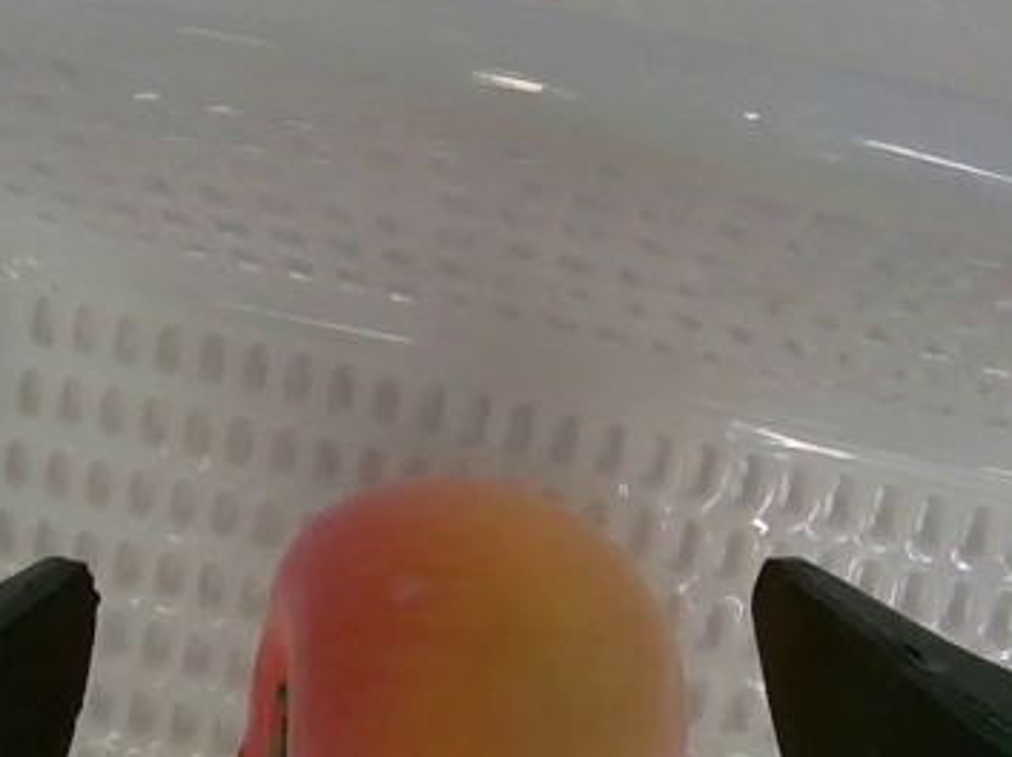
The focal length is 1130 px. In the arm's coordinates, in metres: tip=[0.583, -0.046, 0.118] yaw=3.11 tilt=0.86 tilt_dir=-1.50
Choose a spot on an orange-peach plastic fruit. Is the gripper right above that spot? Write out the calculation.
Orange-peach plastic fruit: pixel (465, 675)
Where the gripper would land: (442, 552)
Error right in the image ~ 0.005 m
Error up in the image ~ -0.018 m
Image right, in the arm's axes = (cos(yaw), sin(yaw)) = (cos(3.11), sin(3.11)) = (-1.000, 0.032)
Image up, in the arm's axes = (-sin(yaw), cos(yaw)) = (-0.032, -1.000)
Move = error right * image right + error up * image up = 0.005 * (-1.000, 0.032) + (-0.018) * (-0.032, -1.000) = (-0.004, 0.018) m
Target = tip + move = (0.583, -0.046) + (-0.004, 0.018) = (0.579, -0.028) m
Length of the move = sqrt((-0.004)**2 + 0.018**2) = 0.018 m
Lined up (within 0.02 m)? 0.018 < 0.02, so yes
